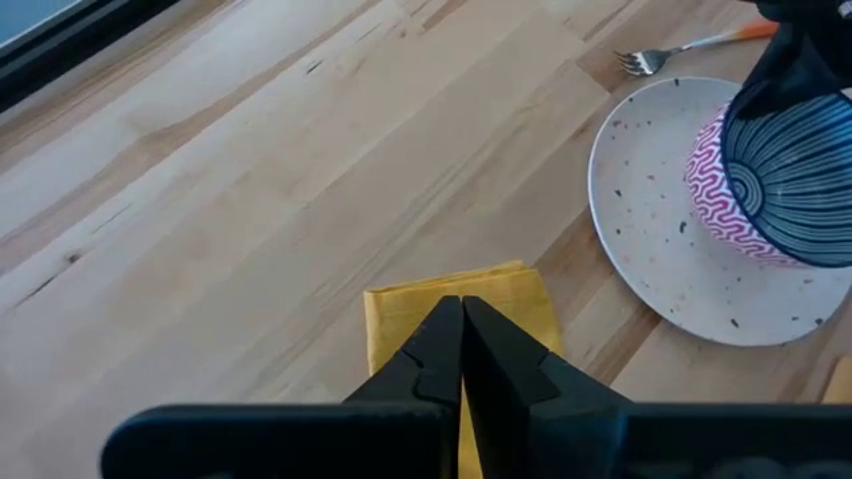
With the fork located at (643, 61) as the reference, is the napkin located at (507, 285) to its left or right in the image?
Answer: left
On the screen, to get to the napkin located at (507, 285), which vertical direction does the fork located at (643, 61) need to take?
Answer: down
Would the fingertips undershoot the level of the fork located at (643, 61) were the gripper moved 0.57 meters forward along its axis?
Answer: no
